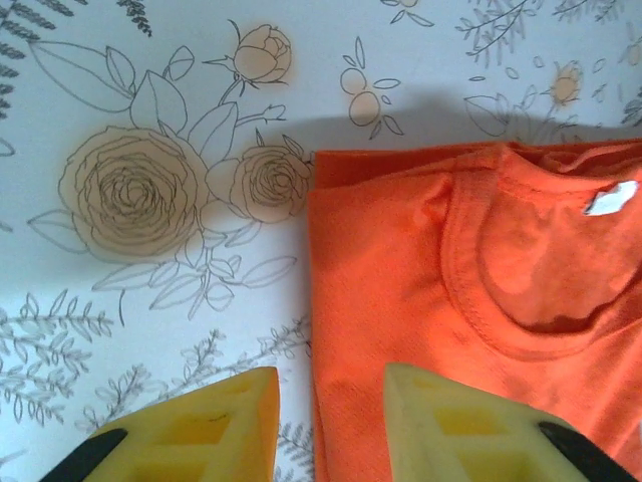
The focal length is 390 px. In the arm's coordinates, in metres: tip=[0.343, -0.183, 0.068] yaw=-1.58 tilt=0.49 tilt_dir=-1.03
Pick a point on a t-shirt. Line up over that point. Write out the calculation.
T-shirt: at (468, 263)
Going straight down, the gripper lands at: (269, 311)
Offset right in the picture ≈ 0.070 m
Offset up in the picture ≈ 0.015 m
Picture right, in the arm's axes = (cos(yaw), sin(yaw)) = (cos(-1.58), sin(-1.58)) = (-0.009, -1.000)
Picture up, in the arm's axes = (-sin(yaw), cos(yaw)) = (1.000, -0.009)
Move = offset right × picture right + offset up × picture up = 0.070 × (-0.009, -1.000) + 0.015 × (1.000, -0.009) = (0.014, -0.070) m
Goal = tip + move = (0.343, -0.183) + (0.014, -0.070) = (0.357, -0.253) m
Length of the move = √(0.014² + (-0.070)²) = 0.071 m
Already lined up (within 0.02 m)? 0.071 ≥ 0.02, so no
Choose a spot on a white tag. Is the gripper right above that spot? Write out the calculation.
White tag: at (607, 203)
Going straight down, the gripper lands at: (269, 311)
Offset right in the picture ≈ 0.146 m
Offset up in the picture ≈ 0.032 m
Picture right, in the arm's axes = (cos(yaw), sin(yaw)) = (cos(-1.58), sin(-1.58)) = (-0.009, -1.000)
Picture up, in the arm's axes = (-sin(yaw), cos(yaw)) = (1.000, -0.009)
Move = offset right × picture right + offset up × picture up = 0.146 × (-0.009, -1.000) + 0.032 × (1.000, -0.009) = (0.031, -0.146) m
Goal = tip + move = (0.343, -0.183) + (0.031, -0.146) = (0.374, -0.329) m
Length of the move = √(0.031² + (-0.146)²) = 0.149 m
Lined up (within 0.02 m)? 0.149 ≥ 0.02, so no
